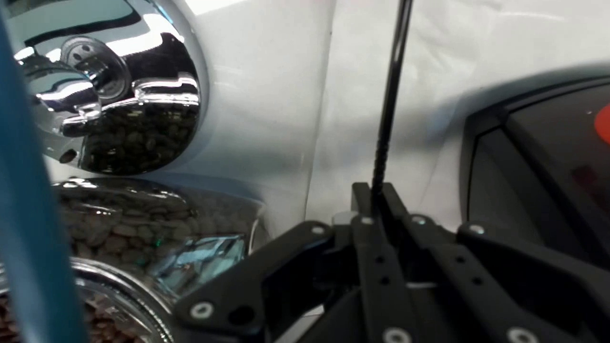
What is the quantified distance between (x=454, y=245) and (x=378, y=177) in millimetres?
62

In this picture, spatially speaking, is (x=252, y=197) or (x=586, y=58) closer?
(x=586, y=58)

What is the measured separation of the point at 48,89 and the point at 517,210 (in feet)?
0.79

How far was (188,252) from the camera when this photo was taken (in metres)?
0.16

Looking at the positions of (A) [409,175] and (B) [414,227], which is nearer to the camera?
(B) [414,227]

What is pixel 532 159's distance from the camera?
15.7 centimetres

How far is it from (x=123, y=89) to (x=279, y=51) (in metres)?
0.09

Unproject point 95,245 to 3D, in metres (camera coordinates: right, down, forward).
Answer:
(-0.092, 0.031, 0.152)

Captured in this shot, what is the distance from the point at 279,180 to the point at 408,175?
3.47 inches

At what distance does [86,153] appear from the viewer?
21.4 cm

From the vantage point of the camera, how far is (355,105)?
8.21 inches

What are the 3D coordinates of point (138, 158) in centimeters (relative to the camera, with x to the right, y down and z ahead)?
(-10.5, -0.9, 21.8)

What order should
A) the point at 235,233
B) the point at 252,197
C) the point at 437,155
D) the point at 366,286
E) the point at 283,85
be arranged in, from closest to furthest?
1. the point at 366,286
2. the point at 235,233
3. the point at 283,85
4. the point at 437,155
5. the point at 252,197

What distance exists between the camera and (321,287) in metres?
0.12

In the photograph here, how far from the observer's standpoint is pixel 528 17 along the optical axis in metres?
0.18

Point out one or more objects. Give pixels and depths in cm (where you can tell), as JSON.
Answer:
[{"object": "blue cable", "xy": [38, 214]}, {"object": "shiny lid", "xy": [157, 62], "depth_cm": 18.4}, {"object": "black spoon", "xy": [391, 95]}]

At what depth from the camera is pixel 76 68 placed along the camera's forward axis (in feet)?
0.61

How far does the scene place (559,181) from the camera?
0.14 meters
